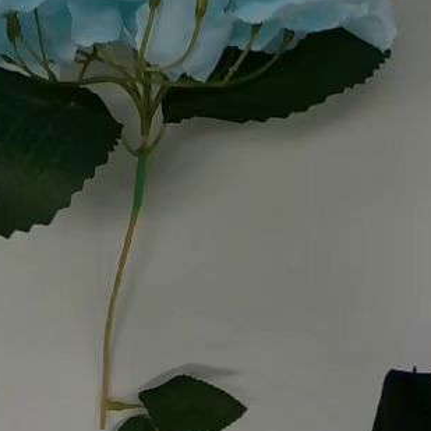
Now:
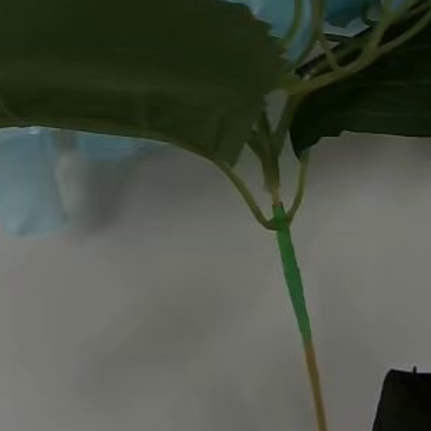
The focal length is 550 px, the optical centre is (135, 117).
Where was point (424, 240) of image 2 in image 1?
out of view
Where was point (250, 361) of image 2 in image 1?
out of view
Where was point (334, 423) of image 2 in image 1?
out of view
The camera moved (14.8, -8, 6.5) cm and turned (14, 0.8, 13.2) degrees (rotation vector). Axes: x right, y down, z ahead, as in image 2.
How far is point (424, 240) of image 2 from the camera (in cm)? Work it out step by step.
Same point in image 1: out of view, so can't triangulate
Estimated depth: about 20.7 cm
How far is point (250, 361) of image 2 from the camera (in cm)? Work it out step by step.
Same point in image 1: out of view, so can't triangulate
Estimated depth: about 20.4 cm
